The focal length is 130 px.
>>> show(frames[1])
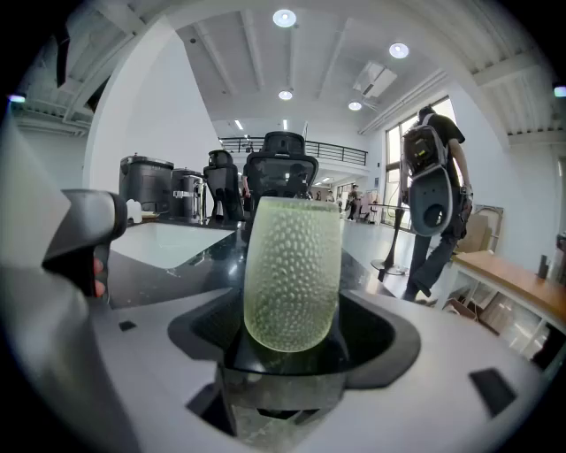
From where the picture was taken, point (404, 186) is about 0.99 m away.
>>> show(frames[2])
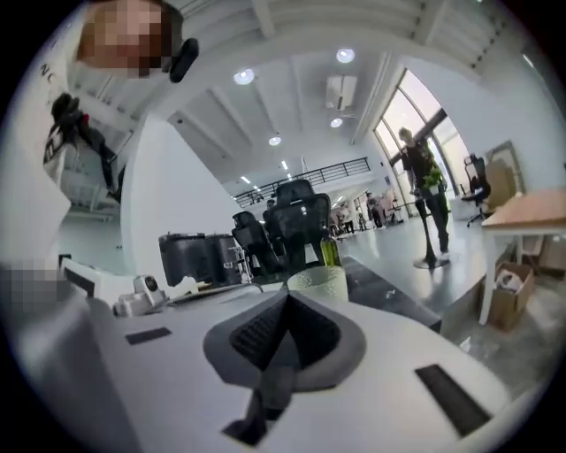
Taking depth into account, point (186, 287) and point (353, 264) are 0.72 m apart.
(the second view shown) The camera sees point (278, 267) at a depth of 1.37 m.
